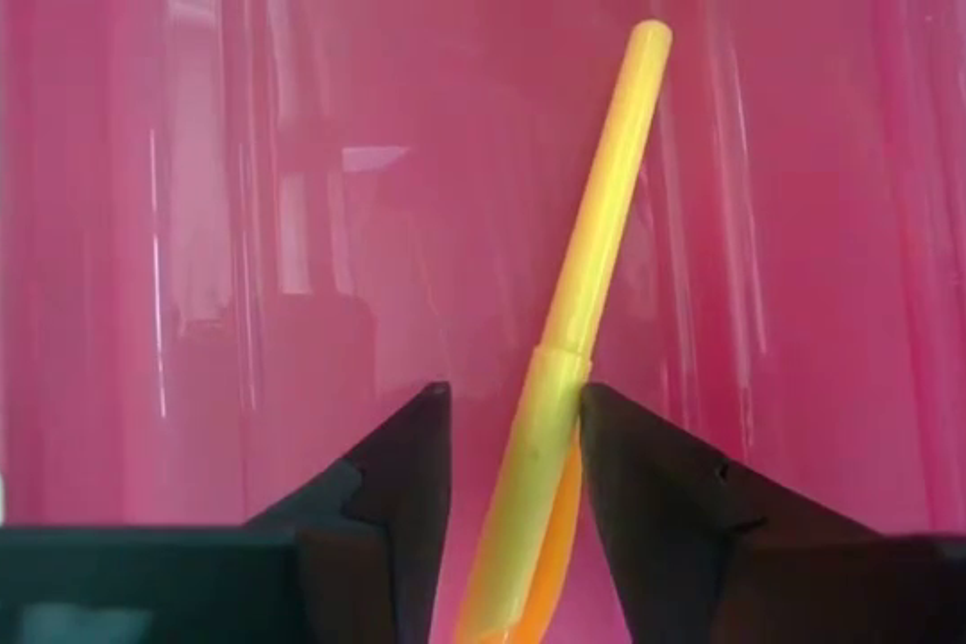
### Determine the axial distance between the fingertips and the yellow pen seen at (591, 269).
around 23 mm

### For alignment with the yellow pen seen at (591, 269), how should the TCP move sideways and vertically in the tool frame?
17 mm to the right, then 24 mm up

